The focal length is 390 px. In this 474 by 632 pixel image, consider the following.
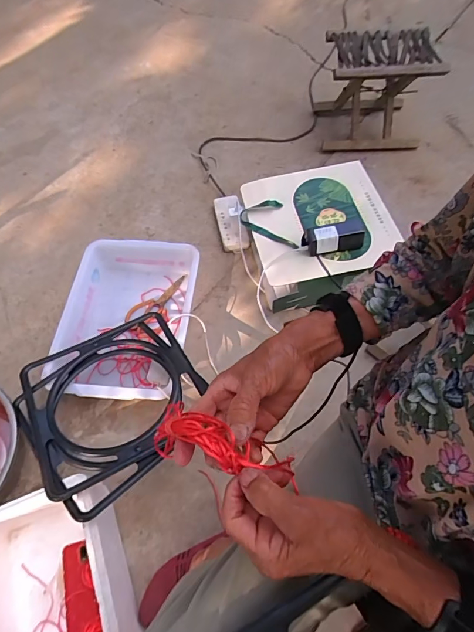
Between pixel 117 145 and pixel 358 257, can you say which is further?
pixel 117 145

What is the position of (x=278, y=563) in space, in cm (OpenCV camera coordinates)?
(3.1, 18.4, 29.0)

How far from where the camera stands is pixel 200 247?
1143mm

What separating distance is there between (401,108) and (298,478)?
1390 mm

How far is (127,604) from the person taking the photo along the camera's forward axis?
69.7cm

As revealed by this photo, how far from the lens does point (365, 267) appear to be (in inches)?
36.66

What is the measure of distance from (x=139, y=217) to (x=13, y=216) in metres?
0.406

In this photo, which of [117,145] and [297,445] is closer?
[297,445]

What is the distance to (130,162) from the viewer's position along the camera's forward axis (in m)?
1.337

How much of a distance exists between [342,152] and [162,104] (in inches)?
28.53

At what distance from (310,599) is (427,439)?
168 mm

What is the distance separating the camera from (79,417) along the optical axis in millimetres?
907

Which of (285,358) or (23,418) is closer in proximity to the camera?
(285,358)

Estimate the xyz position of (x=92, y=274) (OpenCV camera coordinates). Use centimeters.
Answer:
(-38.4, -11.0, 104.1)

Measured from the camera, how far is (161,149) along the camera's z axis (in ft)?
4.503

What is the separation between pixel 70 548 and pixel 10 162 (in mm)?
1247

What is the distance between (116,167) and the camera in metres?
1.334

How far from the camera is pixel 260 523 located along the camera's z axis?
0.313 meters

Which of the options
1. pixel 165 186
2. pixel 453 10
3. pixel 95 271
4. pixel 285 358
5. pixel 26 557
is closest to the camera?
pixel 285 358

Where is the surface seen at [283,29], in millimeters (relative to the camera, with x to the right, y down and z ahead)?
(197, -1227, 1670)

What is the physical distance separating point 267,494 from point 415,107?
147.8cm

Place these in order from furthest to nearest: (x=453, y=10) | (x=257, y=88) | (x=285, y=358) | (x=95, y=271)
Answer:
1. (x=453, y=10)
2. (x=257, y=88)
3. (x=95, y=271)
4. (x=285, y=358)

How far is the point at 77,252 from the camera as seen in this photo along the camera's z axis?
45.21 inches
